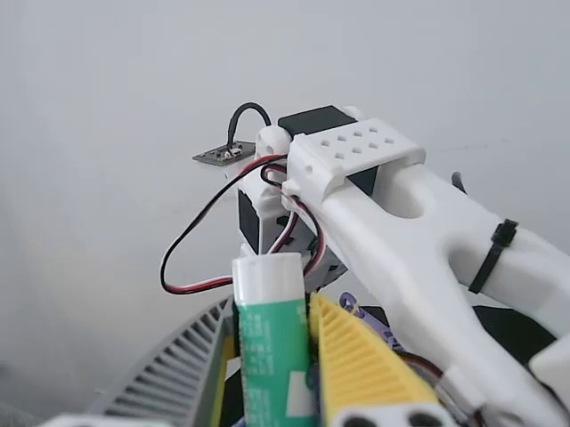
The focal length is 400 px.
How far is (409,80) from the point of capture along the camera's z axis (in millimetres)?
489

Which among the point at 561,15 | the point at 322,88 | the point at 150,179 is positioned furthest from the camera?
the point at 150,179

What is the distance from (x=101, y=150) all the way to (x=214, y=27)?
0.364m

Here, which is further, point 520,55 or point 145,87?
point 145,87

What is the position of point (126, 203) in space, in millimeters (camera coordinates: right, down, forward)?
(-307, -13, 835)

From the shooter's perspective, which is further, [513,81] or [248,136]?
[248,136]

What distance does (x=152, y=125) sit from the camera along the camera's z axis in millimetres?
724

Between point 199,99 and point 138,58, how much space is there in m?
0.137

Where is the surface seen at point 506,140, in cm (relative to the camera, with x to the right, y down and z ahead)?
(25.4, -7.5, 44.8)

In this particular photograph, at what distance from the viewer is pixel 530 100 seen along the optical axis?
1.381 feet

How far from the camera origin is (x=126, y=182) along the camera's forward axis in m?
0.812

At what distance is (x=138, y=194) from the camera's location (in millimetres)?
806

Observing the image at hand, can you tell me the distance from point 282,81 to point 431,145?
0.741 ft

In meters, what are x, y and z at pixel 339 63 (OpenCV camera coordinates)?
(0.084, -0.191, 0.531)

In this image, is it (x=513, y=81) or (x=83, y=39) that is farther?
(x=83, y=39)

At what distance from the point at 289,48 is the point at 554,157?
0.347 meters

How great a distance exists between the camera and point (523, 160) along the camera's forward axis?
1.454 ft

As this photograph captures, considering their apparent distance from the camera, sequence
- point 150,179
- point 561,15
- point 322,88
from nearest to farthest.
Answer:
point 561,15 → point 322,88 → point 150,179

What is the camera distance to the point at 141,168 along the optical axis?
776 mm

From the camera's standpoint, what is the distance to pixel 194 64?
641 millimetres

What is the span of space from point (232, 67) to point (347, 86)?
0.186 m

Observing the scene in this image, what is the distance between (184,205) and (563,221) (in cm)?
57.4

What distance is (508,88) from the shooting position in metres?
0.430
